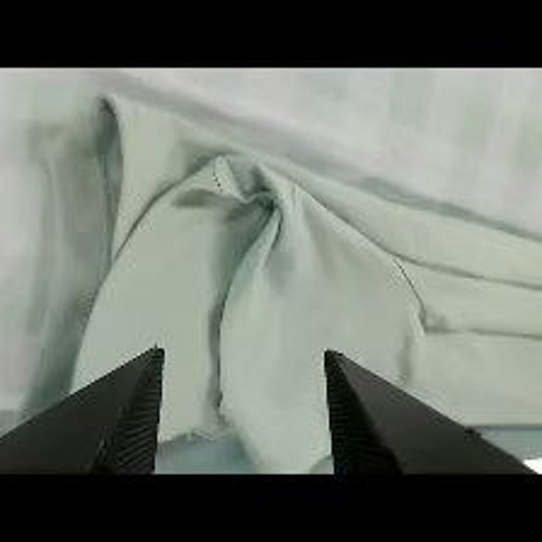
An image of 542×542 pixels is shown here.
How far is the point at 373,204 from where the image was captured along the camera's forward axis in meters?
0.40

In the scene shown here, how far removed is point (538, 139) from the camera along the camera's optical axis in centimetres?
48.5

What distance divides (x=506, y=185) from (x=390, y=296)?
0.487 feet

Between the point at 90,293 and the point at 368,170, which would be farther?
the point at 368,170

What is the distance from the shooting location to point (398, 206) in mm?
412

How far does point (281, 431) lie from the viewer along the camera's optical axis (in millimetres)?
391

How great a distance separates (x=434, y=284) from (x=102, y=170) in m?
0.27

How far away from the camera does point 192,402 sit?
0.35 metres

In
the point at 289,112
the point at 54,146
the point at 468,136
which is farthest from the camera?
the point at 468,136

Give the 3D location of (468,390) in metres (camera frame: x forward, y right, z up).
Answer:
(0.499, 0.185, -0.095)

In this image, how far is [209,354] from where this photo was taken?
0.35 m

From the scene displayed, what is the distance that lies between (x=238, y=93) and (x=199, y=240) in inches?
3.34

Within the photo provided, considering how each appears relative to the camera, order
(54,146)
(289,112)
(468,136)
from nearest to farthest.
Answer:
(54,146)
(289,112)
(468,136)

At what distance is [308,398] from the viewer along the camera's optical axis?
1.309 ft

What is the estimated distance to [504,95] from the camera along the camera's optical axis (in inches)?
17.67

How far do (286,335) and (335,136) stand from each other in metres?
0.13

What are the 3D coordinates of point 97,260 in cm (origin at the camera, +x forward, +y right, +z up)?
(30.0, -8.0, 1.0)

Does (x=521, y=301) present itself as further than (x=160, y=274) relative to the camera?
Yes

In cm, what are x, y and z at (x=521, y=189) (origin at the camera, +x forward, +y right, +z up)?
(48.7, 22.5, 7.6)

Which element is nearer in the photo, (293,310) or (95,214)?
(95,214)

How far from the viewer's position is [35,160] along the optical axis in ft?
0.90

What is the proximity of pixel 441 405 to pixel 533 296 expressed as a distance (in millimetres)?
141

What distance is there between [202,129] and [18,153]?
3.81 inches
